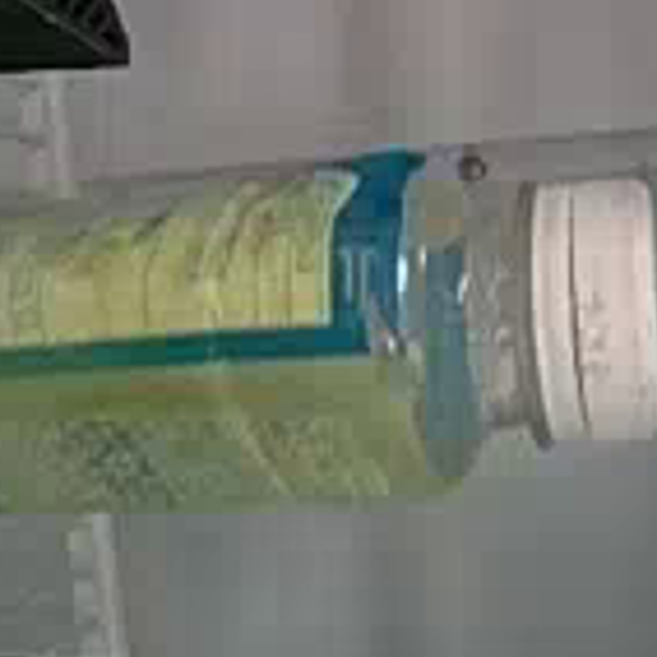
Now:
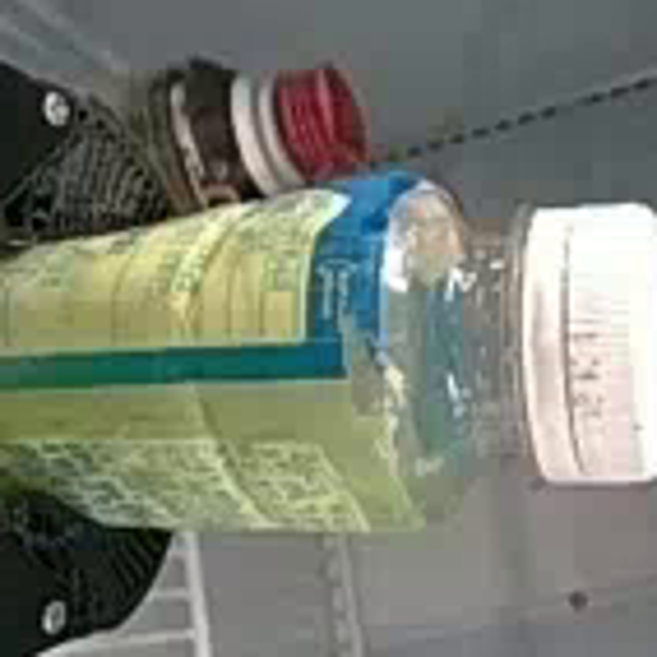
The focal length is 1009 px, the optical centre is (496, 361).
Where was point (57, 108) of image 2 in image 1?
moved
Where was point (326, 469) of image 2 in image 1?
moved
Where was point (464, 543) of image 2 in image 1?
[277, 35]
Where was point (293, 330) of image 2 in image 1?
moved
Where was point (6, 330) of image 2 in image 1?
moved
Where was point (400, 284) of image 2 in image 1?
moved
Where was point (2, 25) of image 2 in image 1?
out of view
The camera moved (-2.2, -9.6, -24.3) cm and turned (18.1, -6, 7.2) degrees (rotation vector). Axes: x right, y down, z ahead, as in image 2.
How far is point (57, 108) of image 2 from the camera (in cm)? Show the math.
In image 1: it moved, so can't triangulate
Estimated depth ≈ 15.0 cm
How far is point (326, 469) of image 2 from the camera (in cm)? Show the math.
In image 1: it moved, so can't triangulate
Estimated depth ≈ 13.9 cm
